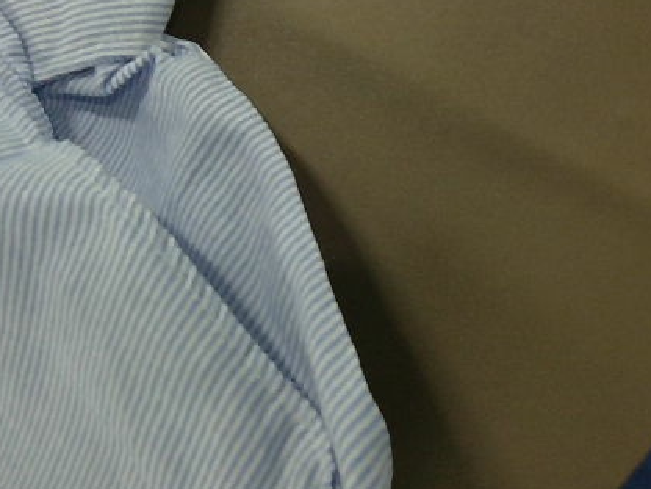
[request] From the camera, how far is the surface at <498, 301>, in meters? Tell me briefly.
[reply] The camera sees the surface at <498, 301> at a depth of 0.199 m.
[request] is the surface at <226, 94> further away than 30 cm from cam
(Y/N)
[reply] N
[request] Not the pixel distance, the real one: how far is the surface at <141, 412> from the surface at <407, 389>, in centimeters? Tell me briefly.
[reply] The straight-line distance between the surface at <141, 412> and the surface at <407, 389> is 7.2 cm.
